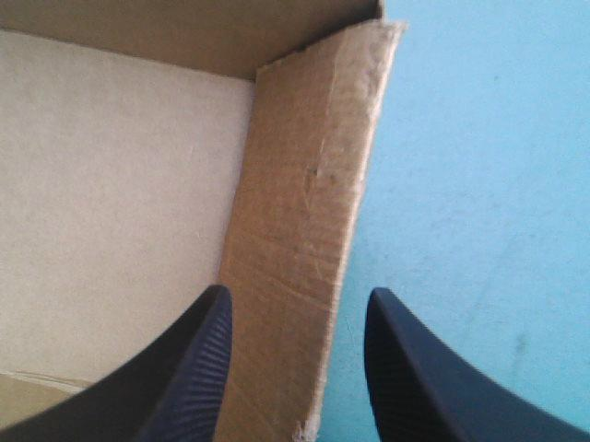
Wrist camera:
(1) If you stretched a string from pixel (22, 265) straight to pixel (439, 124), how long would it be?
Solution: They're about 0.232 m apart.
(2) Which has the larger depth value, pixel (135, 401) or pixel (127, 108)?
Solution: Pixel (127, 108) is further away.
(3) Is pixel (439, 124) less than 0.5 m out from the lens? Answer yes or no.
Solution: yes
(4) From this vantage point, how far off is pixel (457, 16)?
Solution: 0.256 m or so.
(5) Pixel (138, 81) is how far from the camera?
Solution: Looks like 0.238 m.
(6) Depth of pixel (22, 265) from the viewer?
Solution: 0.233 m from the camera.
